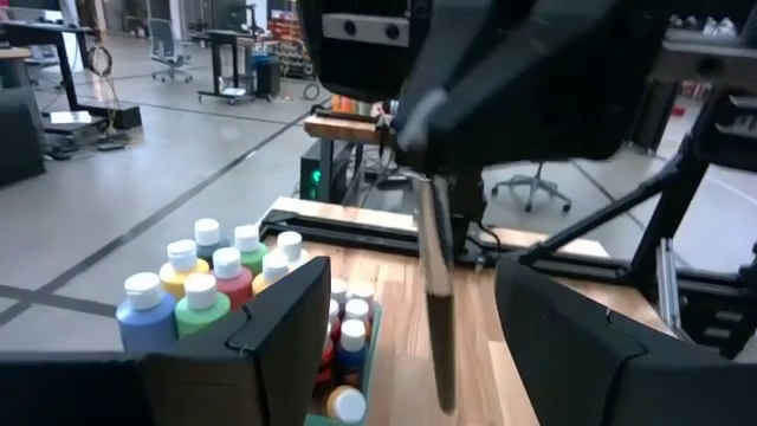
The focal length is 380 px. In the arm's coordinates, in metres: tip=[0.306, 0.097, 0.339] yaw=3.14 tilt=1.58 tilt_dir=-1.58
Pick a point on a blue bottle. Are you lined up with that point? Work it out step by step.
Blue bottle: at (146, 309)
Where the gripper would land if lowered straight down: (416, 282)
Gap right in the picture ≈ -0.213 m
Gap up in the picture ≈ 0.202 m (measured parallel to the ground, though from here the point appears below the landing spot)
Picture right, in the arm's axes = (cos(yaw), sin(yaw)) = (cos(3.14), sin(3.14)) = (-1.000, 0.002)
Picture up, in the arm's axes = (-sin(yaw), cos(yaw)) = (-0.002, -1.000)
Move = gap right × picture right + gap up × picture up = -0.213 × (-1.000, 0.002) + 0.202 × (-0.002, -1.000) = (0.213, -0.202) m
New position = tip + move = (0.306, 0.097) + (0.213, -0.202) = (0.519, -0.105) m
Length of the move = √(0.213² + (-0.202)²) = 0.294 m
Lined up (within 0.02 m)? 0.294 ≥ 0.02, so no
